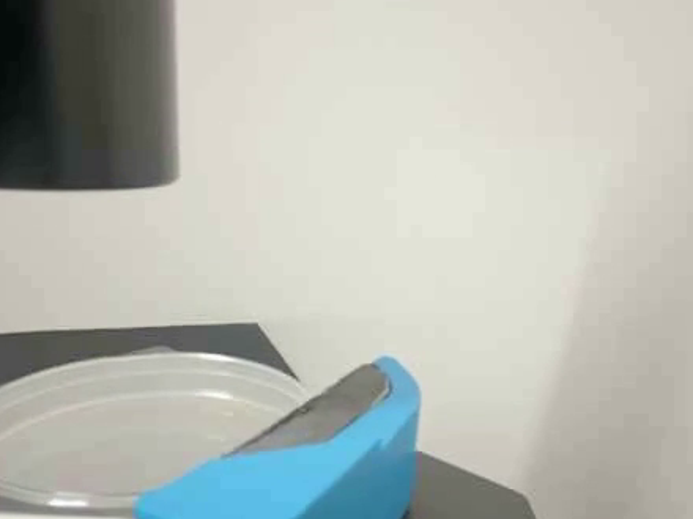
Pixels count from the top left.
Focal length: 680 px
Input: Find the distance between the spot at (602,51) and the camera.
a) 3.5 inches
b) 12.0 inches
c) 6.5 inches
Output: b
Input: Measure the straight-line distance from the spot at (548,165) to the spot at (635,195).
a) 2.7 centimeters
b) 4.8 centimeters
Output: b
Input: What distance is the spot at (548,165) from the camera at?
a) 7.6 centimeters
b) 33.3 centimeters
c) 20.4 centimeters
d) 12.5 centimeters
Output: b
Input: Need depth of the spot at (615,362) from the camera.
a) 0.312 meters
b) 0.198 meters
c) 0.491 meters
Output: a
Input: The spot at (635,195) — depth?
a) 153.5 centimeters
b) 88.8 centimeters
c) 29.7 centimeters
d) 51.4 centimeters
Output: c
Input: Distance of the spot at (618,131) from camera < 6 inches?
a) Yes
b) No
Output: b
